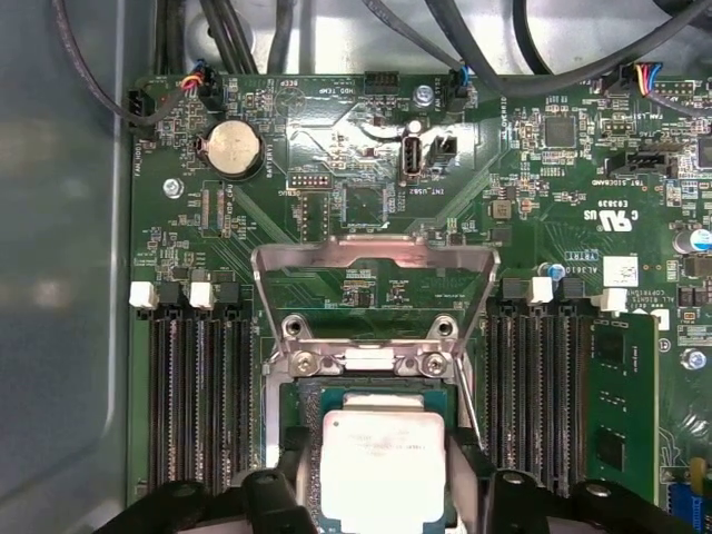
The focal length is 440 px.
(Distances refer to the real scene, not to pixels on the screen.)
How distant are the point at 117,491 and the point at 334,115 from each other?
16.0cm

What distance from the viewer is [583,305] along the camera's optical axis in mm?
155

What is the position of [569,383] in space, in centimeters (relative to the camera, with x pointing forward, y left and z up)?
(16.0, -7.9, -4.1)

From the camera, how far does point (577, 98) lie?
0.17 meters

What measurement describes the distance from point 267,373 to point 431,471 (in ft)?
0.22

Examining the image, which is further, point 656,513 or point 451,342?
point 451,342

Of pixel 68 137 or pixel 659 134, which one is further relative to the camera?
pixel 659 134

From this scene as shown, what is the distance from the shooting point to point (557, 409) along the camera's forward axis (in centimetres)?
15.9

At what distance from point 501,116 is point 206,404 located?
0.15m

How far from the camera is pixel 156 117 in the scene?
0.497ft

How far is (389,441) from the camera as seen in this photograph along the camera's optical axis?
0.15 meters

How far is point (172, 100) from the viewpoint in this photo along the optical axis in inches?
5.95

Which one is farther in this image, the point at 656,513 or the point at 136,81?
the point at 136,81

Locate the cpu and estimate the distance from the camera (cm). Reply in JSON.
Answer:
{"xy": [383, 462], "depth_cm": 15.3}

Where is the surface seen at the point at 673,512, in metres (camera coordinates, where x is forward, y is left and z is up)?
(0.159, -0.117, -0.088)

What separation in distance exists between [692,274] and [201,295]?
17.7 cm

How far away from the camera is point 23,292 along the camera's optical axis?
0.381 feet

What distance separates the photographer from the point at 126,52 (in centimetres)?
16.4
